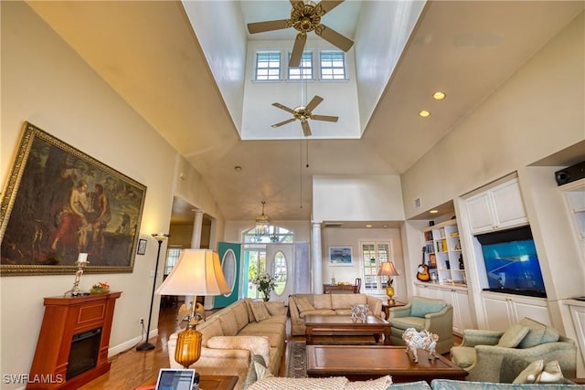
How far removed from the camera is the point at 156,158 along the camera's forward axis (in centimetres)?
503

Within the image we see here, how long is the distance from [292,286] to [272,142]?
5183 millimetres

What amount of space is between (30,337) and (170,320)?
430cm

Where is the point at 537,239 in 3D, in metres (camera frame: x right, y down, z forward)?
(2.90, 0.53, 3.15)

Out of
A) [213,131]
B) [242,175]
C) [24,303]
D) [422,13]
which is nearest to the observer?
[24,303]

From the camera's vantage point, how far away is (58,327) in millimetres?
2734

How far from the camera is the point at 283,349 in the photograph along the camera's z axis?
3982 mm

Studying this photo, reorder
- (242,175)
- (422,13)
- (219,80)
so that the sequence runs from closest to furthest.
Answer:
(422,13) < (219,80) < (242,175)

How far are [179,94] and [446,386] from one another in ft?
15.9

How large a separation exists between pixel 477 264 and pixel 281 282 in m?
6.15

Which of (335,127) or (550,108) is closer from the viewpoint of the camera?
(550,108)

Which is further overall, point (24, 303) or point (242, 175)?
point (242, 175)

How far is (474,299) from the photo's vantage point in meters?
4.31

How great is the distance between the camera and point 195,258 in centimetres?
177

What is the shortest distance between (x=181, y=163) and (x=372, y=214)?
4810 mm

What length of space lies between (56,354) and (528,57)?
6208 millimetres

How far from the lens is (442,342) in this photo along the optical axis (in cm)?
391

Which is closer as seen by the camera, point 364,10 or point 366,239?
point 364,10

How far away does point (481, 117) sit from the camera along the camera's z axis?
408cm

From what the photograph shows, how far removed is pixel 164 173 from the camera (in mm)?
5336

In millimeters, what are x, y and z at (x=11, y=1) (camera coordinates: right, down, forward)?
(-2690, -1855, 2551)

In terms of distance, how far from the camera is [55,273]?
2.95 meters

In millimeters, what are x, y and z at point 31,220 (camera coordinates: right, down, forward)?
(-2620, 257, 2676)
